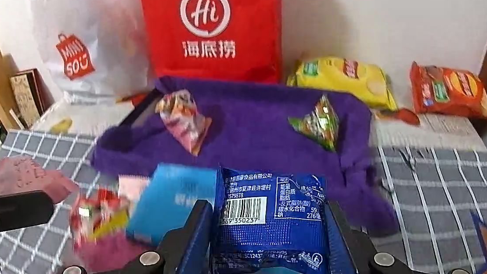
Query: Of the blue snack packet at (270,221) and the pink-striped triangular snack at (182,124), which lies nearer to the camera?
Result: The blue snack packet.
Query: Of the yellow packet at (345,76) and the red paper bag at (213,15), which lies nearer to the camera?
Result: The red paper bag.
Query: Of the orange packet at (450,89) and the white plastic bag at (81,28), which lies nearer to the camera?
Result: The white plastic bag.
Query: distance from camera to the purple cloth at (261,124) in inches?
Result: Approximately 15.7 inches.
Query: Need to know how long the pink-striped triangular snack at (182,124) is before moving on. In inches, please.
Result: Approximately 3.2 inches.
